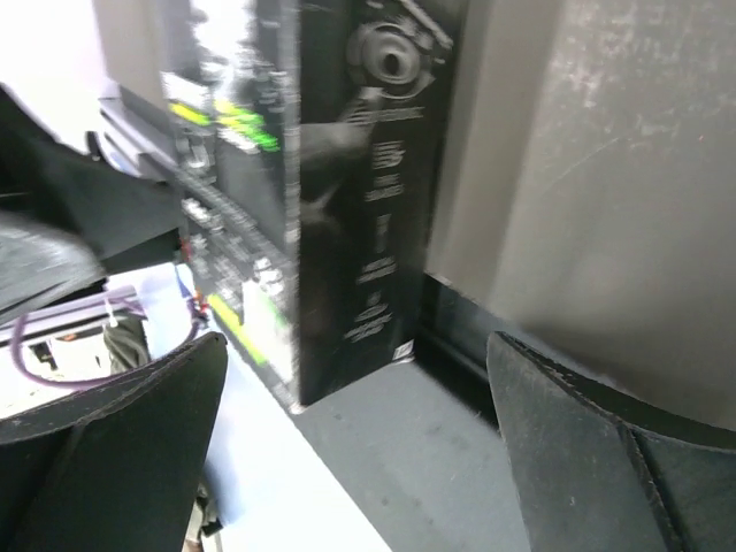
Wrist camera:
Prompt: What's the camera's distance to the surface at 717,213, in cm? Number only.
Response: 8.7

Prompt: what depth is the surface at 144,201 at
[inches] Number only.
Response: 8.9

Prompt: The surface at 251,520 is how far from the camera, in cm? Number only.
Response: 47.7

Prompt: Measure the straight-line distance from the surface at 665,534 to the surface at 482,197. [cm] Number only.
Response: 9.1

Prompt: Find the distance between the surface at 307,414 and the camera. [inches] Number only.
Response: 10.5

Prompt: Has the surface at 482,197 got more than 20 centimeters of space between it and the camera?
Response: no

